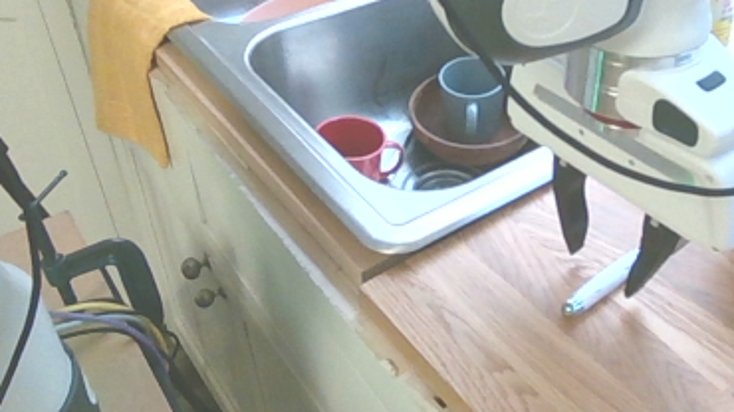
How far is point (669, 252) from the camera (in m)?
0.549
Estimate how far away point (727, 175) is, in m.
0.449
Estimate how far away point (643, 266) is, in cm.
55.6
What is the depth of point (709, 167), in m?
0.451
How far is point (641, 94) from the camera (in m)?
0.456
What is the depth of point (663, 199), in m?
0.502
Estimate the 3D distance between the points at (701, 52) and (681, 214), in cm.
10.5
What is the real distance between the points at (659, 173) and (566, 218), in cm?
12.7
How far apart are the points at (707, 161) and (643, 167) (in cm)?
6.0
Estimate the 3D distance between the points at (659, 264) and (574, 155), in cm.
9.7
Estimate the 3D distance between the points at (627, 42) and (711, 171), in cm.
8.9
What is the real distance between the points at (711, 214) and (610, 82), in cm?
10.2
